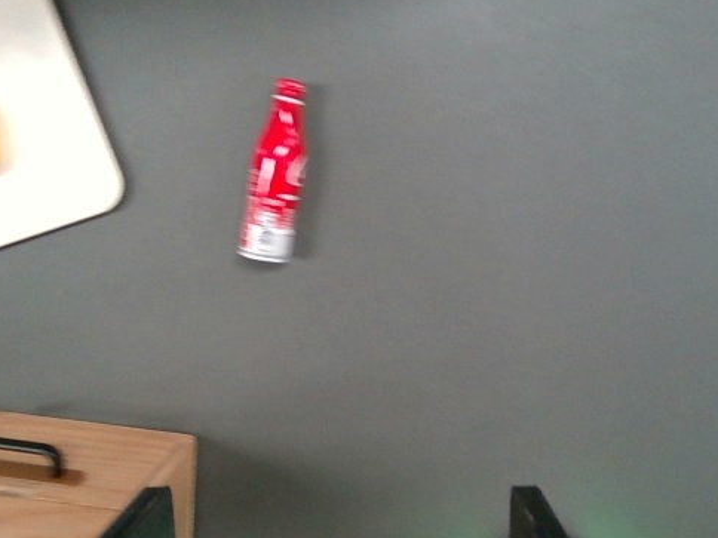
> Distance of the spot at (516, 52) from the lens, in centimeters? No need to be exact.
Approximately 61 cm
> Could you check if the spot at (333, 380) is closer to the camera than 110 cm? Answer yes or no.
Yes
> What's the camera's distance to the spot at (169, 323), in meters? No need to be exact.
Approximately 0.67 m
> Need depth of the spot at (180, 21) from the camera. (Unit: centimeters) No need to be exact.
Approximately 62 cm
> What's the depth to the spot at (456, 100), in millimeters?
Approximately 622 mm
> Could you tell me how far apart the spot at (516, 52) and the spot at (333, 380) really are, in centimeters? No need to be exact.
Approximately 42 cm
